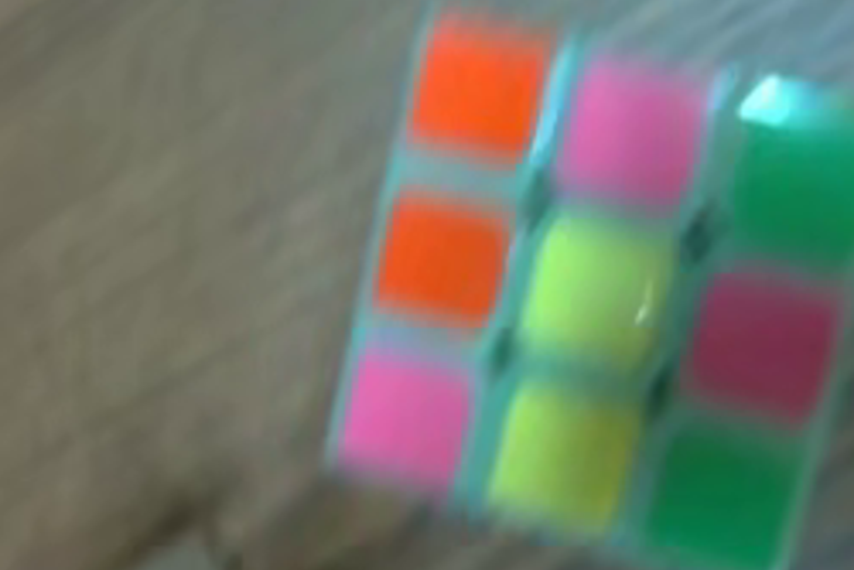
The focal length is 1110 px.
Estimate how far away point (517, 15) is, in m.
0.18
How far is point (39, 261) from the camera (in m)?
0.21
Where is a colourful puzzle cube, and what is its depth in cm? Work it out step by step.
Pixel: (633, 213)
Edges: (376, 238), (847, 355)
Apparent span = √((847 − 376)² + (355 − 238)²) = 485 px
Real span ≈ 5.5 cm
Depth = focal length × real span ÷ apparent span = 1110 × 5.5 ÷ 485 = 12.6 cm
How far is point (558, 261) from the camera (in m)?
0.13
